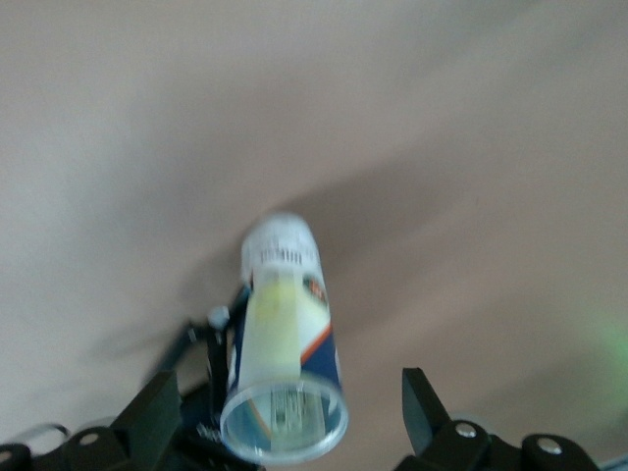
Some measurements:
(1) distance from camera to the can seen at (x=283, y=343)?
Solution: 22.9 cm
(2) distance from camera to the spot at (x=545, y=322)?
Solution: 48.4 cm
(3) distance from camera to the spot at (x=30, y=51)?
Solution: 30.0 cm
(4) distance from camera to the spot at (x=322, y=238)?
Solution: 40.2 cm
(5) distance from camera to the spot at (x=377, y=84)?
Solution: 32.7 cm
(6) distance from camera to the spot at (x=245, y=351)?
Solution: 23.5 cm
